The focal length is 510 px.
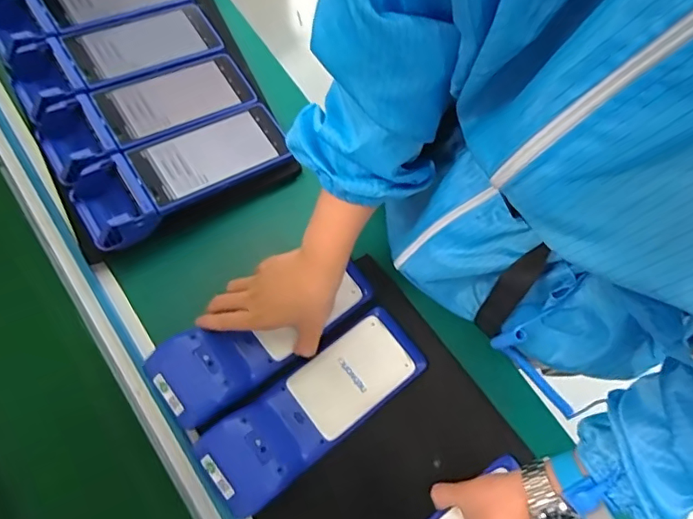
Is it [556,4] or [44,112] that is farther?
[44,112]

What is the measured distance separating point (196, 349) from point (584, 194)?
14.33 inches

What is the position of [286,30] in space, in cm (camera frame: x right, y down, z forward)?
(-18.0, -69.4, 156.3)

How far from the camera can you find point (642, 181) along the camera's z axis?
0.213m

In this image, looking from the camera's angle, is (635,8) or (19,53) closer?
(635,8)

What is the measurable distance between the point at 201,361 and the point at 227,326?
38 mm

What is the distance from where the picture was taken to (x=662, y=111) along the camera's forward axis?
0.182m

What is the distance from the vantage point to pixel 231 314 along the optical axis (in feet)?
1.569

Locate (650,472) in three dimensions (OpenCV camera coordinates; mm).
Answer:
(206, 145, 341)

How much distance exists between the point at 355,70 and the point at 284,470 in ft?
1.087

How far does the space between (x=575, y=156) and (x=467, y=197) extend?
0.187 m

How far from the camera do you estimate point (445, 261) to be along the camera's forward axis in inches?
17.18

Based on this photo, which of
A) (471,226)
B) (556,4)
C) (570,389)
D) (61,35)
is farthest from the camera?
(61,35)

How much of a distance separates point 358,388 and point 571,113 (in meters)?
0.352

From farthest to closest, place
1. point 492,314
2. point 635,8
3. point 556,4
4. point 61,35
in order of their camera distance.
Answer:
point 61,35 → point 492,314 → point 556,4 → point 635,8

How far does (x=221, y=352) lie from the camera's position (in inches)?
19.02

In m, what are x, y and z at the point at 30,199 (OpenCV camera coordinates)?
(-0.344, -0.066, 0.571)

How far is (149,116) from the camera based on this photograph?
555mm

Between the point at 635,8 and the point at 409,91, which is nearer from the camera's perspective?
the point at 635,8

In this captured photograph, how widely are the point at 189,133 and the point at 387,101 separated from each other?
29.9 centimetres

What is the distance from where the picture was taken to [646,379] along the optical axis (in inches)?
15.09

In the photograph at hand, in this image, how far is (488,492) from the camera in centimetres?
43.1

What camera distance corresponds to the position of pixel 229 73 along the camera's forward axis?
0.606m
